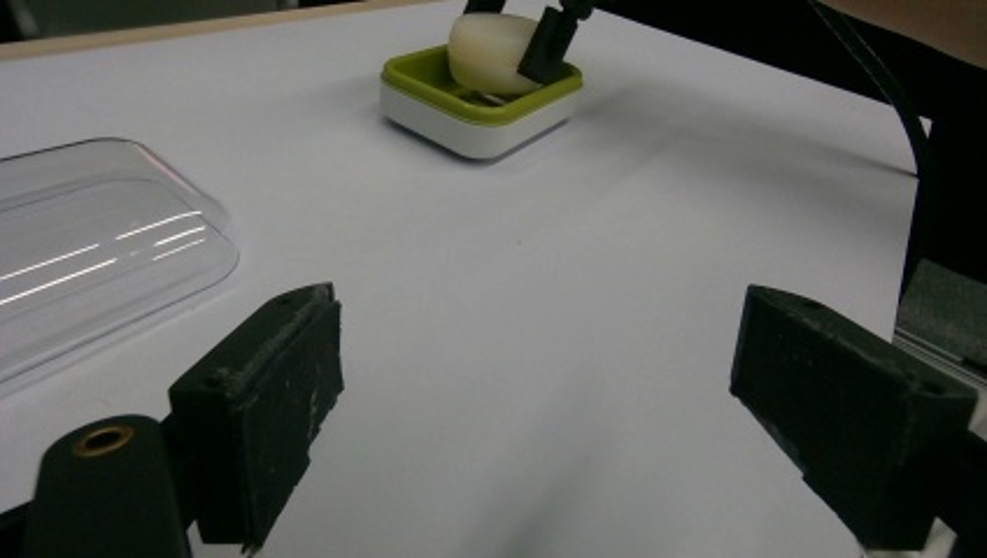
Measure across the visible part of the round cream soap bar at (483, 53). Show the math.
Actual size ≈ 4.7 cm
Endpoints: (448, 53), (522, 53)
Size in pixels = 522 − 448 = 74 px
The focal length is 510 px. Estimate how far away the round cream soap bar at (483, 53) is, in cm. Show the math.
Distance = focal length × actual size ÷ size in pixels = 510 × 4.7 ÷ 74 = 32.4 cm
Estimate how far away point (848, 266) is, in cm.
29.6
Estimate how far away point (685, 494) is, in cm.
17.0
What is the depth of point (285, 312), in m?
0.080
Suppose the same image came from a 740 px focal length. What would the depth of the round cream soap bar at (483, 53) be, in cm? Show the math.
Distance = focal length × actual size ÷ size in pixels = 740 × 4.7 ÷ 74 = 47.0 cm
